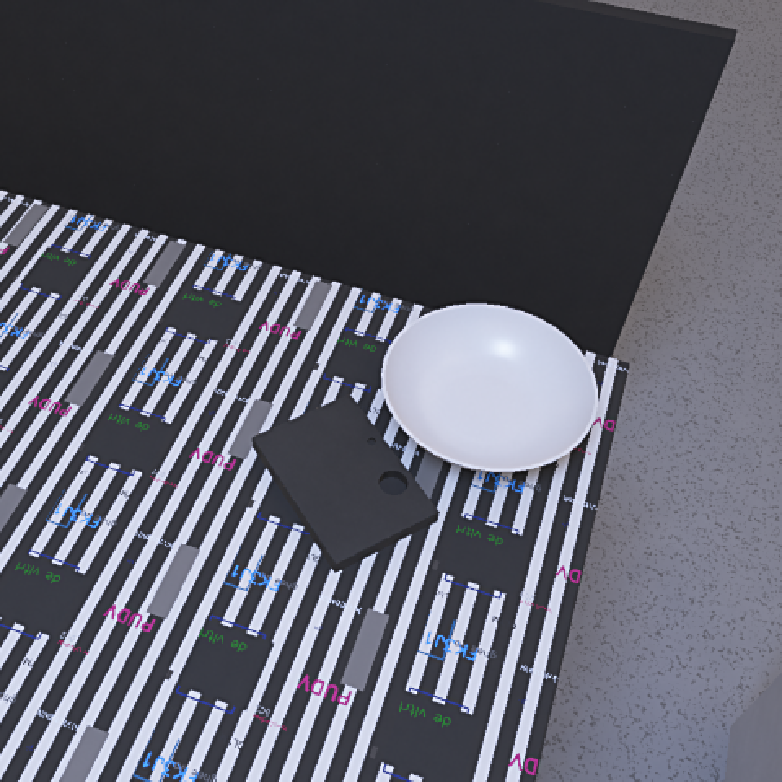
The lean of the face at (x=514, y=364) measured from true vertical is 61°.
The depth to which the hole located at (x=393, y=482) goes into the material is 1.0 cm.
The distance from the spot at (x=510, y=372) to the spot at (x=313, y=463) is 20.9 cm.
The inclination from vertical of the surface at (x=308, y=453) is 90°.
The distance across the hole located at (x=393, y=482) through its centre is 2.4 cm.
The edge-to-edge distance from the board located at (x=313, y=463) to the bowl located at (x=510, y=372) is 2.0 cm.
